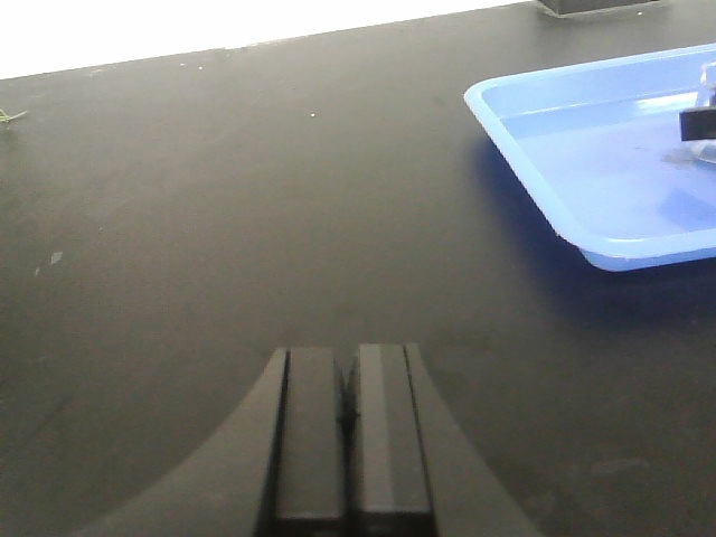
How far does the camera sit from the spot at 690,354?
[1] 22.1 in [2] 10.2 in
[2] 10.2 in
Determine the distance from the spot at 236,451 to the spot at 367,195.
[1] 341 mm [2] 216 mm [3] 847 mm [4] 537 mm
[1] 341 mm
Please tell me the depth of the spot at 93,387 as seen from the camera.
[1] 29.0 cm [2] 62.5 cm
[1] 29.0 cm
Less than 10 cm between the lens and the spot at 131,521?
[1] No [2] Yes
[2] Yes
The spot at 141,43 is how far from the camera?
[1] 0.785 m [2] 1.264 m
[1] 0.785 m
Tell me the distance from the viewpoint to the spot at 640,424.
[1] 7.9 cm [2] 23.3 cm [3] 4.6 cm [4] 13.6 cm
[2] 23.3 cm
